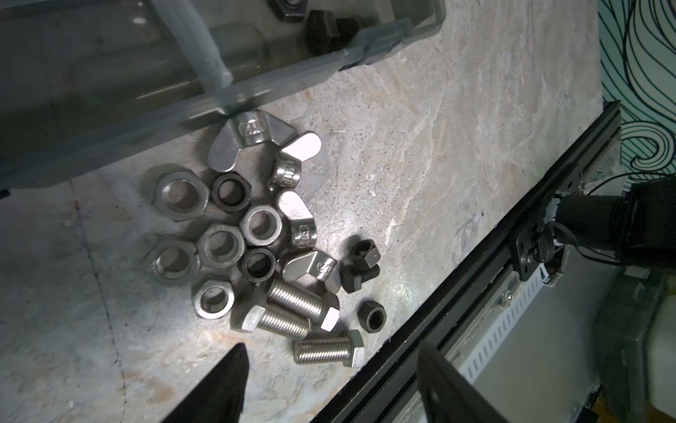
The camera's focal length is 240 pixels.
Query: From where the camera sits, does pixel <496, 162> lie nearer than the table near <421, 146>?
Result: no
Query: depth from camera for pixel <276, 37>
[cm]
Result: about 14.6 centimetres
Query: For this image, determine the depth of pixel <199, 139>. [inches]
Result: about 5.3 inches
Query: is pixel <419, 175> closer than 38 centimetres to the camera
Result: yes
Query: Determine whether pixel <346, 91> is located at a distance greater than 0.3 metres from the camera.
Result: no
